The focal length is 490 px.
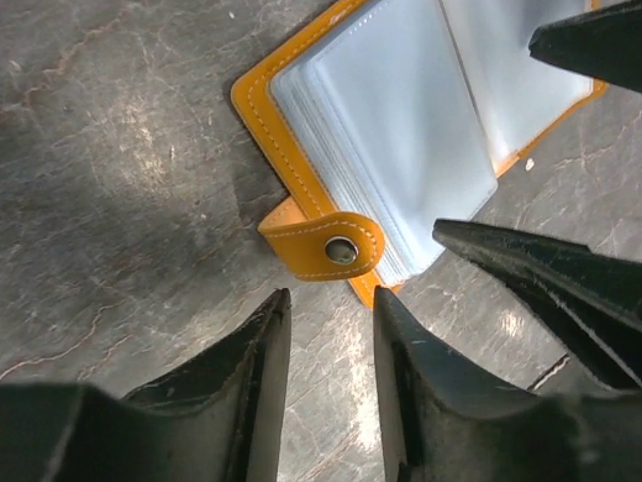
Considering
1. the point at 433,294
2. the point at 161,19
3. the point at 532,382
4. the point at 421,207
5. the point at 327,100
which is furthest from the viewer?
the point at 532,382

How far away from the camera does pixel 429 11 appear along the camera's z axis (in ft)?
0.517

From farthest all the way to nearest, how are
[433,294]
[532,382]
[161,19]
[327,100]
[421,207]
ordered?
1. [532,382]
2. [433,294]
3. [421,207]
4. [327,100]
5. [161,19]

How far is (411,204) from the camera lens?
0.569 ft

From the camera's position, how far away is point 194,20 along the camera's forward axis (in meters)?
0.128

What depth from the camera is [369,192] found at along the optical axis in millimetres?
162

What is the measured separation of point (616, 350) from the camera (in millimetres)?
135

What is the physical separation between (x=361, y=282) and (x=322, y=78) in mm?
78

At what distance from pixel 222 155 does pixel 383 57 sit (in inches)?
2.31

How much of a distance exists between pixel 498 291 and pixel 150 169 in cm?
19.2

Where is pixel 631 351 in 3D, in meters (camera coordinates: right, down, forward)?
(0.088, 0.031, 0.133)

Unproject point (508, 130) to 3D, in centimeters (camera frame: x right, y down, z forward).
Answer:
(7.9, -4.7, 20.1)

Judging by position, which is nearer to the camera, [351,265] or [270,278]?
[351,265]

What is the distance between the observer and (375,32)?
0.147 metres

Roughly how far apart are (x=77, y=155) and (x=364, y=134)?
0.082 m

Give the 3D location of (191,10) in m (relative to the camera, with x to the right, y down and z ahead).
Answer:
(-0.034, -0.060, 0.127)

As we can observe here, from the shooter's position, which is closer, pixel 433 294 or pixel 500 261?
pixel 500 261

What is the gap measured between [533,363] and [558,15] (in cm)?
20.5

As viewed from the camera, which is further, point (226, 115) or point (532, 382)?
point (532, 382)

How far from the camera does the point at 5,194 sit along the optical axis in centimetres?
11.3

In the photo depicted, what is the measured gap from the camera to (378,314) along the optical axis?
127 mm

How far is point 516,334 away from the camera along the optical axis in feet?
0.914

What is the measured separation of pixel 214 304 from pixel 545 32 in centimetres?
15.5
